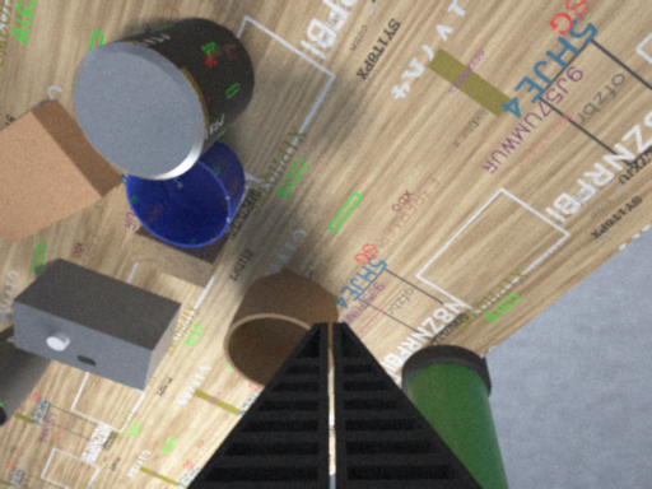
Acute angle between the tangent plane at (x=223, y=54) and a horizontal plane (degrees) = 90
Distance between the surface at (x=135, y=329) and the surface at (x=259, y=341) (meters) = 0.12
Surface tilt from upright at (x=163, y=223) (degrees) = 2
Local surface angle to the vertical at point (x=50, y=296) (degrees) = 0
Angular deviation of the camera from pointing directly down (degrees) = 34
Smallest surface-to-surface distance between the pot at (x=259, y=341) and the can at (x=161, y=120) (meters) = 0.15
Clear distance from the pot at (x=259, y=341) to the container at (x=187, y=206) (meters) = 0.07
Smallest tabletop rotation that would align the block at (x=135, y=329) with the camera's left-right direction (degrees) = 21
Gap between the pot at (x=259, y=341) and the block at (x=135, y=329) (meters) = 0.06
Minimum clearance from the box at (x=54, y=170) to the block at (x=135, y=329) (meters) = 0.04
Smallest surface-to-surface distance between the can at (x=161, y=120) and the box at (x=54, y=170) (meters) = 0.09
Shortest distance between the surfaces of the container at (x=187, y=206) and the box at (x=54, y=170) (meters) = 0.03
